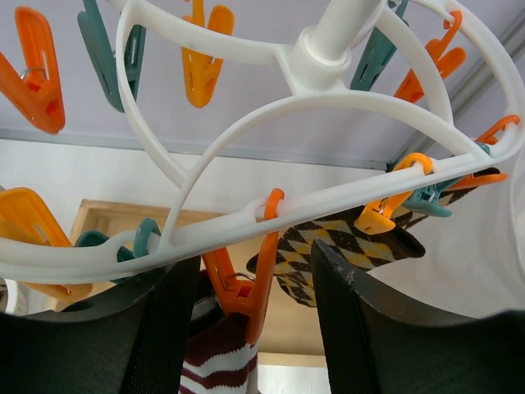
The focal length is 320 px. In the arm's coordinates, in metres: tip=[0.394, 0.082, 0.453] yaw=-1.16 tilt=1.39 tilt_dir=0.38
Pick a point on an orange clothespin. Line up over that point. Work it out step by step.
Orange clothespin: at (34, 92)
Where the gripper would land: (254, 243)
Error right in the image ≈ -0.099 m
Error up in the image ≈ 0.051 m
Image right, in the arm's axes = (cos(yaw), sin(yaw)) = (cos(-1.16), sin(-1.16)) = (0.399, -0.917)
Image up, in the arm's axes = (-sin(yaw), cos(yaw)) = (0.917, 0.399)
Move = error right · image right + error up · image up = -0.099 · (0.399, -0.917) + 0.051 · (0.917, 0.399) = (0.007, 0.111) m
New position = tip + move = (0.394, 0.082) + (0.007, 0.111) = (0.401, 0.193) m
Distance to move = √(0.007² + 0.111²) = 0.111 m
Lined up before the move (within 0.02 m)? 0.111 ≥ 0.02, so no
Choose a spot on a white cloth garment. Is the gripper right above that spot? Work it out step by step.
White cloth garment: at (469, 274)
Where the gripper would land: (254, 243)
Error right in the image ≈ 0.236 m
Error up in the image ≈ 0.036 m (measured in the arm's xy plane; from this camera angle, the point appears below the landing spot)
Image right, in the arm's axes = (cos(yaw), sin(yaw)) = (cos(-1.16), sin(-1.16)) = (0.399, -0.917)
Image up, in the arm's axes = (-sin(yaw), cos(yaw)) = (0.917, 0.399)
Move = error right · image right + error up · image up = 0.236 · (0.399, -0.917) + 0.036 · (0.917, 0.399) = (0.127, -0.202) m
New position = tip + move = (0.394, 0.082) + (0.127, -0.202) = (0.521, -0.120) m
Distance to move = √(0.127² + (-0.202)²) = 0.239 m
Lined up (within 0.02 m)? 0.239 ≥ 0.02, so no
